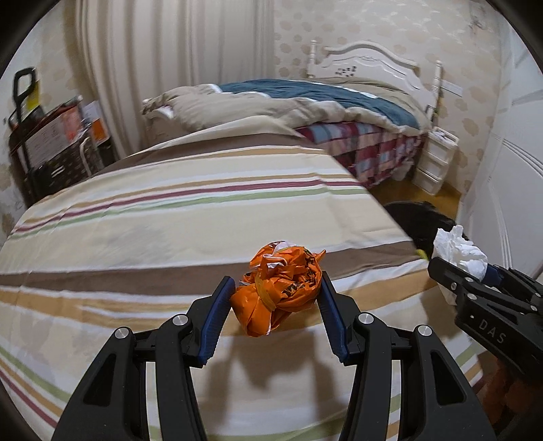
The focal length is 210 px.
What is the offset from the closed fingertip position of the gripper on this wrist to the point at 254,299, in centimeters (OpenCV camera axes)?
(-0.9, 0.0, -3.3)

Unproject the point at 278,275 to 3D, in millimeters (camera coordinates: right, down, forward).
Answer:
(3, 24, 103)

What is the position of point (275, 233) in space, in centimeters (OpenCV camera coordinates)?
(0.3, 0.5, 20.6)

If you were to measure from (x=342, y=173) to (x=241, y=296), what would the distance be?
0.27 metres

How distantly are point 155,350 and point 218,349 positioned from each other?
7.6 centimetres

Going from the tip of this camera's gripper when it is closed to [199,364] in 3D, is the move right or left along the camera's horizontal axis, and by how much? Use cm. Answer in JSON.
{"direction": "left", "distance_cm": 2.6}

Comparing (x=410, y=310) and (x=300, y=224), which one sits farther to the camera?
(x=300, y=224)

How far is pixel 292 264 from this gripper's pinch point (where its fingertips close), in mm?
31

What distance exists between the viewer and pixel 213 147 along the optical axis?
0.35m

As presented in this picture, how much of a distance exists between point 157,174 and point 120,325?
0.25 m

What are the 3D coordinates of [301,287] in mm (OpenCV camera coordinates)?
(14, 29, 99)

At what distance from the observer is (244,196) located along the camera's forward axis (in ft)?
0.82

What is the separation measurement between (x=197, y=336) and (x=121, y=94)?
6.653 feet

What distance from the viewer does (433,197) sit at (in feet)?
4.71

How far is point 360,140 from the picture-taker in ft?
2.34

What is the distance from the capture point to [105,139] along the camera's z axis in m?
1.15

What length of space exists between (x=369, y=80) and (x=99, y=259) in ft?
7.43

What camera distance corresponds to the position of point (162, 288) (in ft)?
0.51

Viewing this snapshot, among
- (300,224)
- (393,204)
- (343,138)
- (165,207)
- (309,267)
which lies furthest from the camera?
(343,138)

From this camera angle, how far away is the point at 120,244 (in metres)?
0.19

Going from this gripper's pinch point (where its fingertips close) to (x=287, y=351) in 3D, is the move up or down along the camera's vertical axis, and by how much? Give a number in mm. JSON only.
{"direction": "down", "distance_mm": 50}

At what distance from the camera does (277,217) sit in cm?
22.4

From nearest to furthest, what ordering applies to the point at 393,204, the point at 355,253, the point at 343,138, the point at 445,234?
the point at 445,234, the point at 355,253, the point at 393,204, the point at 343,138

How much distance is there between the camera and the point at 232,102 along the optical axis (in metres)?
0.51

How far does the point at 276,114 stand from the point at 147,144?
5.554 ft

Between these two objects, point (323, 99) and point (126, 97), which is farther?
point (126, 97)
